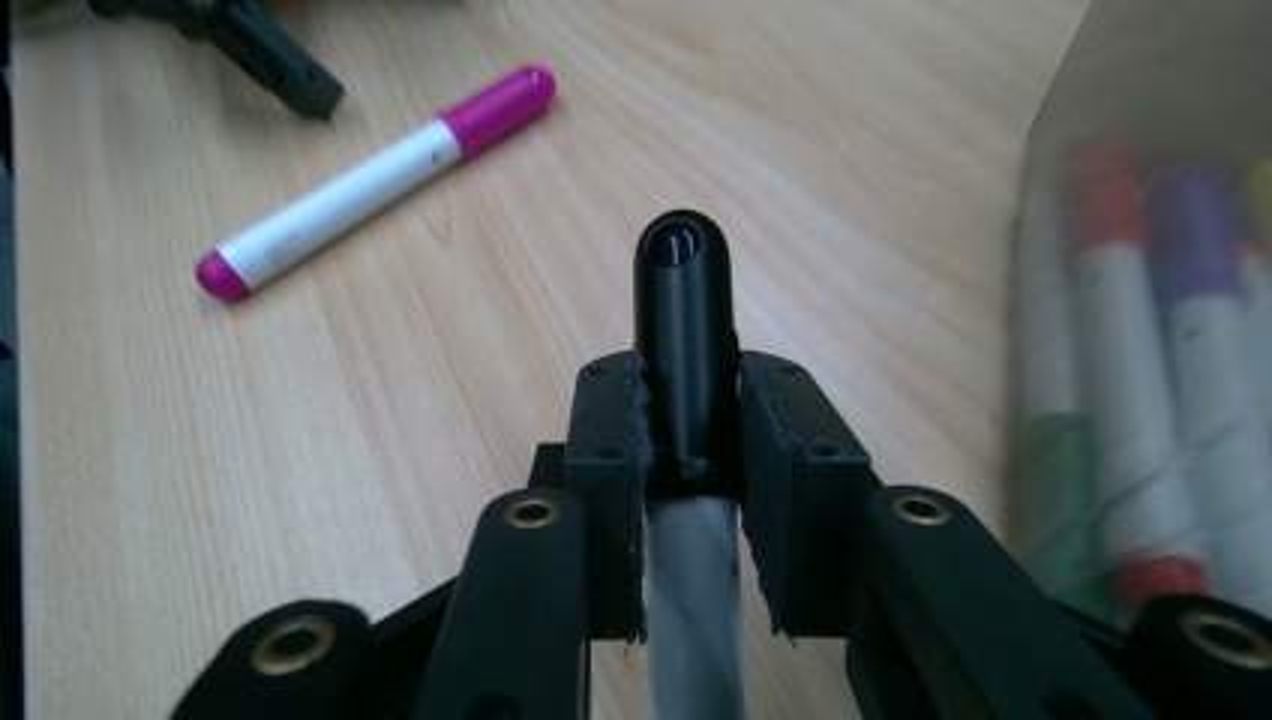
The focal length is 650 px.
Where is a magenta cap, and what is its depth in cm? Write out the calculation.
Position in the image: (499, 112)
Opposite edges: (490, 85), (515, 129)
Size in pixels = √((515 - 490)² + (129 - 85)²) = 51 px
Real size ≈ 1.7 cm
Distance from the camera = focal length · real size / size in pixels = 650 · 1.7 / 51 = 21.7 cm
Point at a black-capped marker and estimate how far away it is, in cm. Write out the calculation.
Position in the image: (685, 322)
Opposite edges: (659, 465), (737, 462)
Size in pixels = √((737 - 659)² + (465 - 462)²) = 78 px
Real size ≈ 1.2 cm
Distance from the camera = focal length · real size / size in pixels = 650 · 1.2 / 78 = 10.0 cm
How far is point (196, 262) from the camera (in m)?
0.206
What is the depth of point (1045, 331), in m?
0.171
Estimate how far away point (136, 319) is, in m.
0.194
